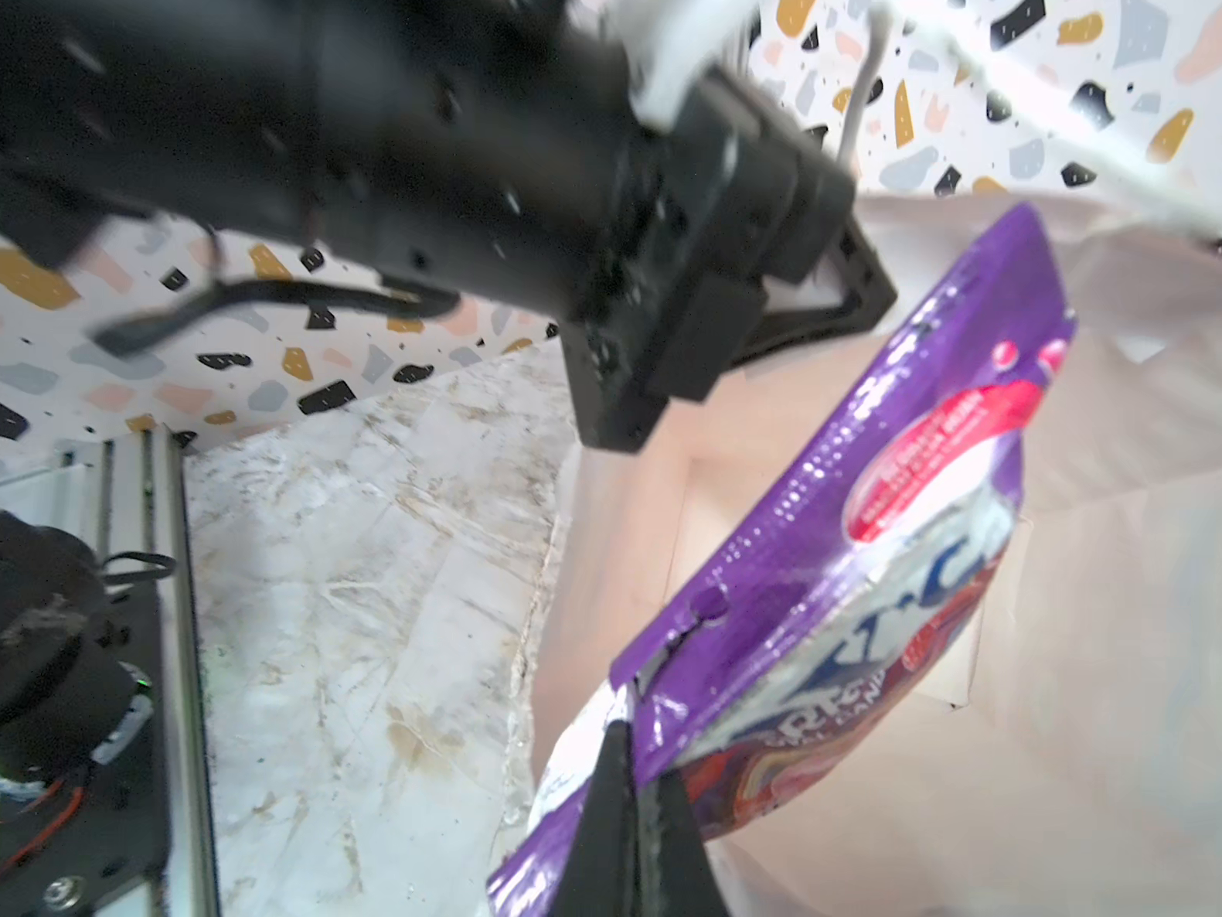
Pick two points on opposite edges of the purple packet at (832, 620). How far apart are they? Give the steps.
Actual size ≈ 3.8 cm
Opposite edges: (731, 533), (911, 687)
Size in the image = √((911 − 731)² + (687 − 533)²) = 237 px
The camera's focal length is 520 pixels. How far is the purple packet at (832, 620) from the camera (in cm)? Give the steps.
Distance from the camera = focal length × actual size ÷ size in the image = 520 × 3.8 ÷ 237 = 8.3 cm
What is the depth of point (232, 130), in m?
0.07
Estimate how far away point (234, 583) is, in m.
0.40
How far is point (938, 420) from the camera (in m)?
0.08
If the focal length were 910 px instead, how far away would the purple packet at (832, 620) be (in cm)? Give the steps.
Distance from the camera = focal length × actual size ÷ size in the image = 910 × 3.8 ÷ 237 = 14.6 cm
